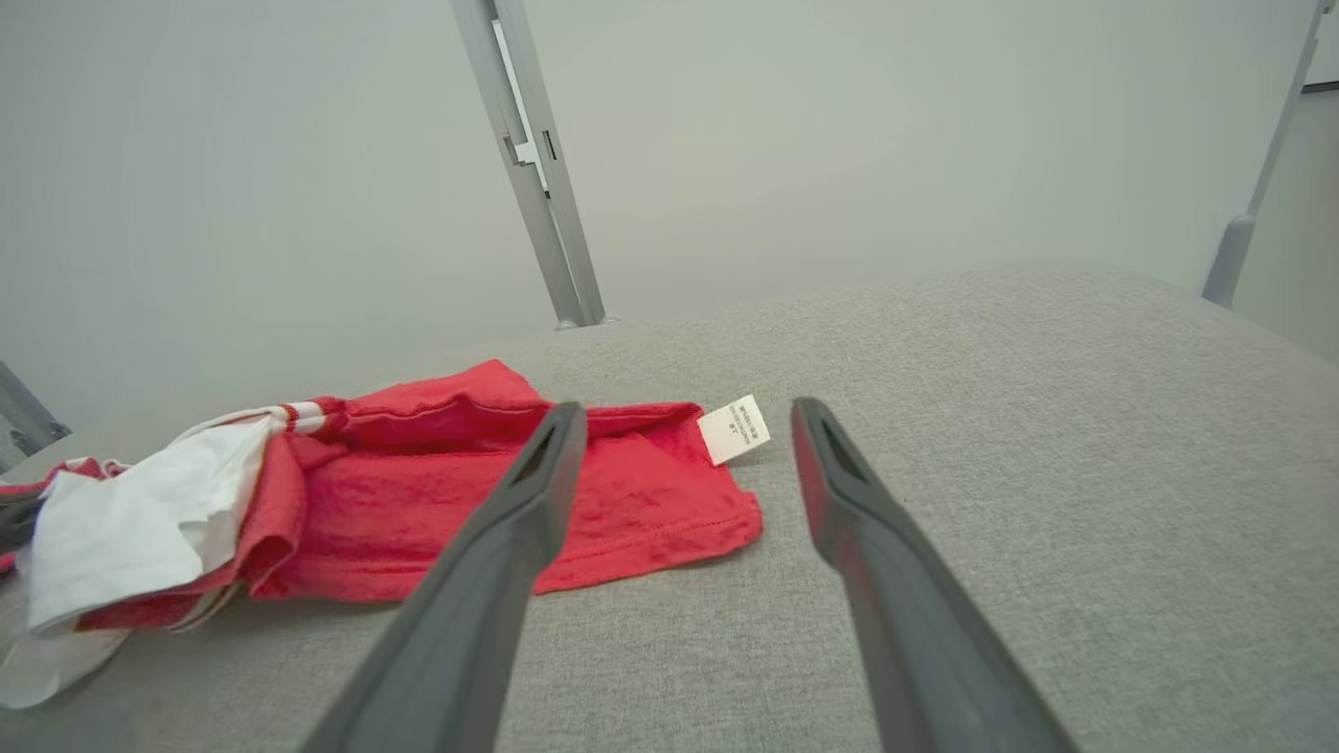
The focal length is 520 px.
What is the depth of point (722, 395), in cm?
31.0
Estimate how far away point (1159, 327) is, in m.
0.309
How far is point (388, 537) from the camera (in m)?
0.227
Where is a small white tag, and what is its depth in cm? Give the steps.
Position in the image: (732, 427)
Endpoints: (705, 443), (761, 416)
Span in pixels = sqrt((761 - 705)**2 + (443 - 416)**2) = 62 px
Actual span ~ 3.1 cm
Depth = focal length * actual span / span in pixels = 520 * 3.1 / 62 = 26.0 cm
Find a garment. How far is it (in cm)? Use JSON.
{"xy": [373, 482], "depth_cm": 23.7}
